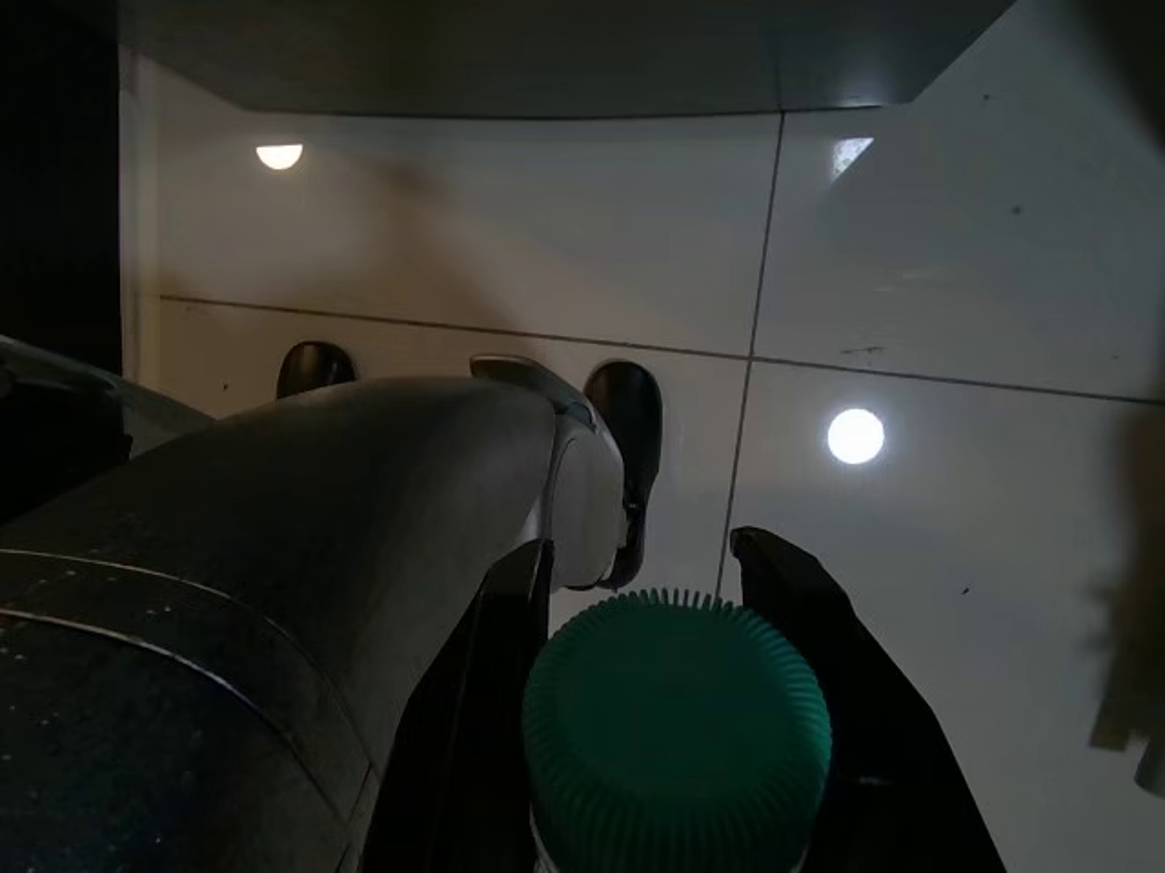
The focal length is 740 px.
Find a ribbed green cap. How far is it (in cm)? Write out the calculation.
Pixel: (678, 719)
Opposite edges: (523, 731), (830, 731)
Span in pixels = 830 − 523 = 307 px
Physical span ≈ 3.0 cm
Depth = focal length × physical span ÷ span in pixels = 740 × 3.0 ÷ 307 = 7.2 cm
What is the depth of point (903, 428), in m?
0.577
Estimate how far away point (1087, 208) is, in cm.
53.2
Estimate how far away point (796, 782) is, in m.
0.067
